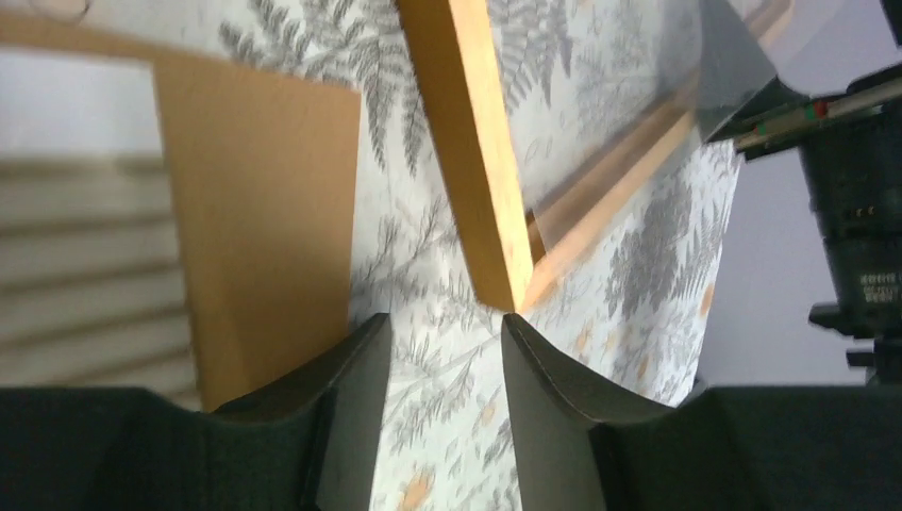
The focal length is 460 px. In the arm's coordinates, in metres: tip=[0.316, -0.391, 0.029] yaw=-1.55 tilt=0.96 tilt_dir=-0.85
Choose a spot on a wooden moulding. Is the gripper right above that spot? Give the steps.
Wooden moulding: at (518, 266)
Going straight down, the gripper lands at: (409, 303)
Error right in the image ≈ 0.034 m
Error up in the image ≈ 0.010 m
Image right, in the arm's axes = (cos(yaw), sin(yaw)) = (cos(-1.55), sin(-1.55)) = (0.021, -1.000)
Image up, in the arm's axes = (-sin(yaw), cos(yaw)) = (1.000, 0.021)
Move = error right × image right + error up × image up = 0.034 × (0.021, -1.000) + 0.010 × (1.000, 0.021) = (0.011, -0.034) m
Target = tip + move = (0.316, -0.391) + (0.011, -0.034) = (0.327, -0.425) m
Length of the move = √(0.011² + (-0.034)²) = 0.036 m
Lined up (within 0.02 m)? 0.036 ≥ 0.02, so no
